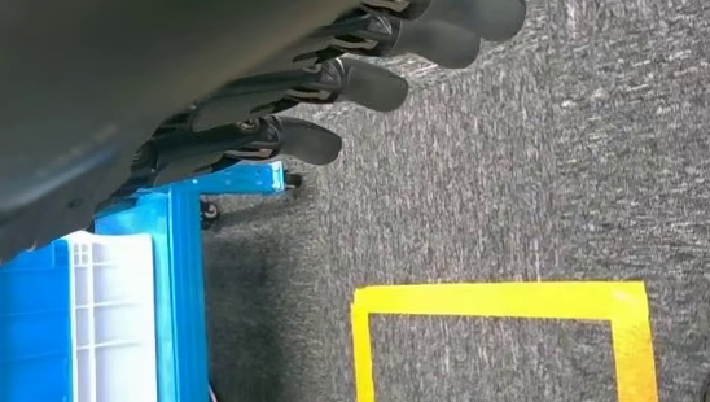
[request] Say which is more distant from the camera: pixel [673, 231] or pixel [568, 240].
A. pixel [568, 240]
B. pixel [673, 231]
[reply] A
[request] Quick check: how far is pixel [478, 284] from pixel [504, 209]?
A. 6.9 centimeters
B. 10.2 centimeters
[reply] B
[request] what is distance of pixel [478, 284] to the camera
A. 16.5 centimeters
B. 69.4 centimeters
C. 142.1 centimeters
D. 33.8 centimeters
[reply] B
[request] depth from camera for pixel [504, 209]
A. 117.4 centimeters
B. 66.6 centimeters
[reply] B
